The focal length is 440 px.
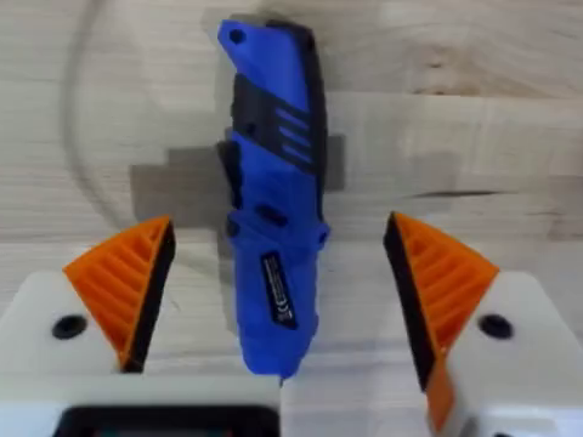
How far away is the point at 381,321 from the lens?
308 mm

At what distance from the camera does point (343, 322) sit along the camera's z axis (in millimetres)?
304

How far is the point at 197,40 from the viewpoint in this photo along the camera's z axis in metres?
0.218

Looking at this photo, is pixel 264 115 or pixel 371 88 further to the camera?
pixel 371 88

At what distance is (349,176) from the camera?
0.259 metres

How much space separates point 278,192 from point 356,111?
69 mm

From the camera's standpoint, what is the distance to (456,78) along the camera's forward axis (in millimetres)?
245

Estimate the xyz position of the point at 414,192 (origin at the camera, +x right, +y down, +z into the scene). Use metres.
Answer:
(0.074, -0.016, 0.270)

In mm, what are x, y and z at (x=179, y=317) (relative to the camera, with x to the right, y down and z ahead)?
(-72, 64, 284)

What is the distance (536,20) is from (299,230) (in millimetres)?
168

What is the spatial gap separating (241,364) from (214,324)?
0.039 m

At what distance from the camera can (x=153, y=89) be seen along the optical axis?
0.733 feet

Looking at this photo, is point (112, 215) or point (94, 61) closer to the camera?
point (94, 61)

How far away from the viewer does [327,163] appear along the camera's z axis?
23.0cm

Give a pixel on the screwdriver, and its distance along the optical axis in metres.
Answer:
(276, 219), 0.220 metres

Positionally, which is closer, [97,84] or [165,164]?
[97,84]

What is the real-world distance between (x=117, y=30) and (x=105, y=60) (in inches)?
0.61

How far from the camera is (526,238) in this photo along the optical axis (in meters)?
0.297
